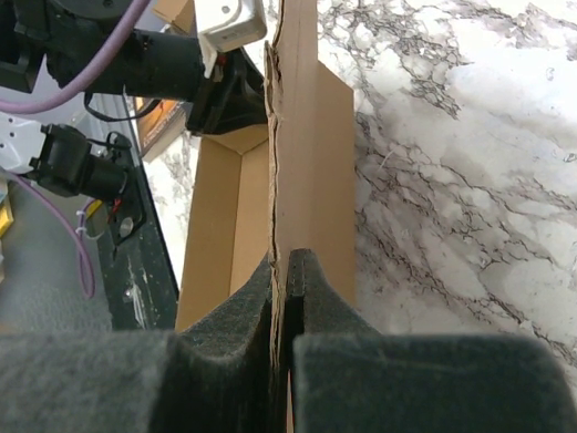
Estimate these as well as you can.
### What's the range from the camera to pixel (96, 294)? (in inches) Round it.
26 inches.

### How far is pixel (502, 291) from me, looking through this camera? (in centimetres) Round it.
33 centimetres.

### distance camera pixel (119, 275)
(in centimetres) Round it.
64 centimetres.

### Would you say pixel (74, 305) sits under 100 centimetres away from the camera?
Yes.

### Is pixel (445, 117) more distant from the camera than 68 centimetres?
No.

